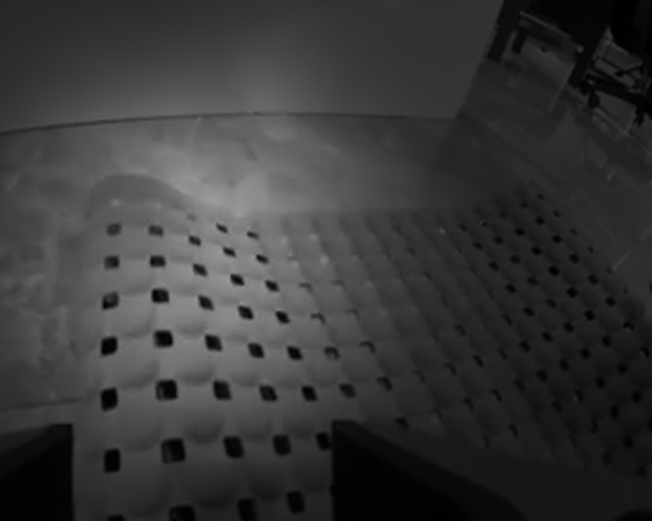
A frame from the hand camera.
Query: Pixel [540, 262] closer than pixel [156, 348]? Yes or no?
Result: no
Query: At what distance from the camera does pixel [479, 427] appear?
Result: Depth: 17.7 cm.
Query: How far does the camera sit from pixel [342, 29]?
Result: About 42.2 cm from the camera.
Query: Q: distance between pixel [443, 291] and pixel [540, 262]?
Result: It's about 14.3 cm.
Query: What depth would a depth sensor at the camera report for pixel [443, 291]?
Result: I'd say 30.0 cm.
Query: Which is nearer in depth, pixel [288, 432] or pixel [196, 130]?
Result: pixel [288, 432]
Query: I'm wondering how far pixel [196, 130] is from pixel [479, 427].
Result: Roughly 38.6 cm in a straight line.
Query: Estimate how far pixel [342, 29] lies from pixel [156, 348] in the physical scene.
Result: Around 45.1 cm.
